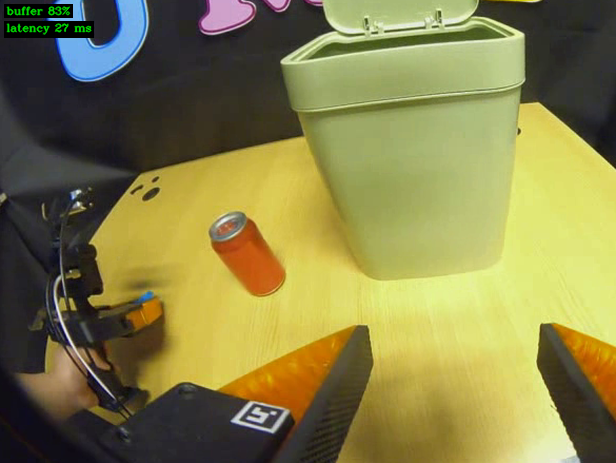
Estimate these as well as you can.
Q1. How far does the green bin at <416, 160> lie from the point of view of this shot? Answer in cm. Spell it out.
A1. Twenty-seven centimetres.

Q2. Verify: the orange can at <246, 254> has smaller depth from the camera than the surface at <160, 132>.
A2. Yep.

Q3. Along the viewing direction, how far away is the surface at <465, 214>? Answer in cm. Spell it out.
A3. Thirty centimetres.

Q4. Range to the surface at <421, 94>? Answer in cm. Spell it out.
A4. Twenty-two centimetres.

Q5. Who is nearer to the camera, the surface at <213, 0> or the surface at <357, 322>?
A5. The surface at <357, 322>.

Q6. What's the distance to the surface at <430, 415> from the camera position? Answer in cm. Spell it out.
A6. Twenty-seven centimetres.

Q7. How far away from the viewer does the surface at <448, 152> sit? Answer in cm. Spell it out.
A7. Twenty-six centimetres.

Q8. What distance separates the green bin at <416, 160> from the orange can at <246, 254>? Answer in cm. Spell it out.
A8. Twenty-four centimetres.

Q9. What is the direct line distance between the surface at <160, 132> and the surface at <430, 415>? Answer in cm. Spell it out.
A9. Eighty-five centimetres.

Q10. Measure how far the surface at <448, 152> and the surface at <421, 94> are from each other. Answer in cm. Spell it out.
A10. Six centimetres.

